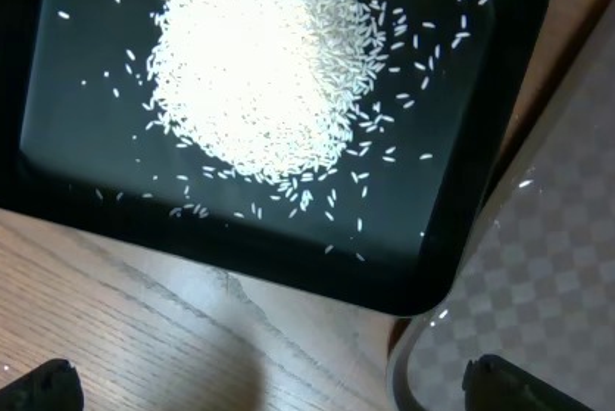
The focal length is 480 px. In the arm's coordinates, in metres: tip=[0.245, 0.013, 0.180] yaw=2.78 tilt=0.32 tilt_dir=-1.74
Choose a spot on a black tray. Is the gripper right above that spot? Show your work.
Black tray: at (50, 155)
Going straight down, the gripper lands at: (286, 225)
Error right in the image ≈ -0.143 m
Error up in the image ≈ 0.040 m
Image right, in the arm's axes = (cos(yaw), sin(yaw)) = (cos(2.78), sin(2.78)) = (-0.935, 0.354)
Image up, in the arm's axes = (-sin(yaw), cos(yaw)) = (-0.354, -0.935)
Move = error right * image right + error up * image up = -0.143 * (-0.935, 0.354) + 0.040 * (-0.354, -0.935) = (0.120, -0.088) m
Target = tip + move = (0.245, 0.013) + (0.120, -0.088) = (0.365, -0.075) m
Length of the move = sqrt(0.120^2 + (-0.088)^2) = 0.149 m
Lined up (within 0.02 m)? 0.149 >= 0.02, so no
